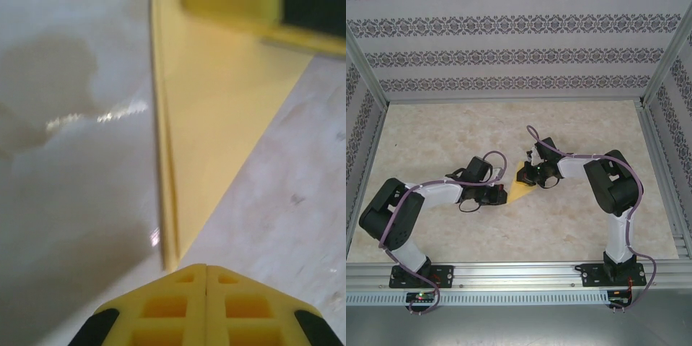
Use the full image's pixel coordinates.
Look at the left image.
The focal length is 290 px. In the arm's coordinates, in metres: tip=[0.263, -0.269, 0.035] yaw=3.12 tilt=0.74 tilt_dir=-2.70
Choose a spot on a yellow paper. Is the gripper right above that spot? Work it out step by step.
Yellow paper: at (217, 108)
Going straight down, the gripper lands at: (170, 256)
Offset right in the picture ≈ 0.022 m
Offset up in the picture ≈ 0.057 m
Picture right, in the arm's axes = (cos(yaw), sin(yaw)) = (cos(3.12), sin(3.12)) = (-1.000, 0.022)
Picture up, in the arm's axes = (-sin(yaw), cos(yaw)) = (-0.022, -1.000)
Move = offset right · picture right + offset up · picture up = 0.022 · (-1.000, 0.022) + 0.057 · (-0.022, -1.000) = (-0.023, -0.057) m
New position = tip + move = (0.263, -0.269) + (-0.023, -0.057) = (0.240, -0.326) m
Distance to move = √((-0.023)² + (-0.057)²) = 0.061 m
Lined up (within 0.02 m)? 0.061 ≥ 0.02, so no
